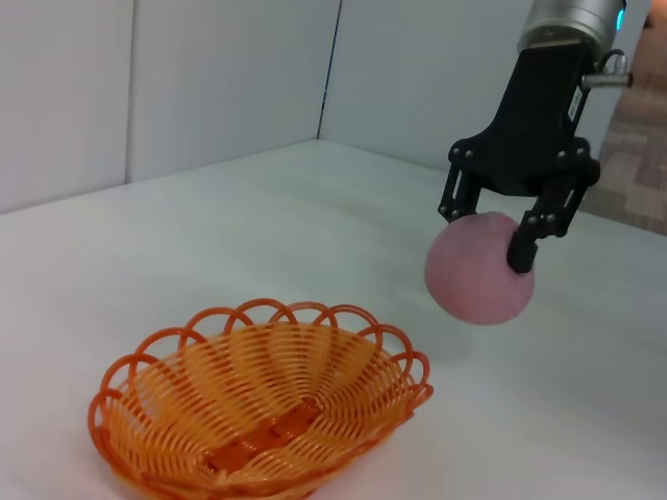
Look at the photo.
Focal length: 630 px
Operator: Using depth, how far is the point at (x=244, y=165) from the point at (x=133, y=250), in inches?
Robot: 9.9 inches.
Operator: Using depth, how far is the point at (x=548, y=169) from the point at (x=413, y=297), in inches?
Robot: 6.6 inches.
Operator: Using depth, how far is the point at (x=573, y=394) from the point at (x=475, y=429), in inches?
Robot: 3.3 inches.
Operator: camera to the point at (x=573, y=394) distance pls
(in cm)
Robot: 38.1 centimeters.
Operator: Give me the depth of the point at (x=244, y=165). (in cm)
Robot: 69.0 centimeters.
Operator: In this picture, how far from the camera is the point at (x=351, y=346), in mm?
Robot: 340 millimeters.
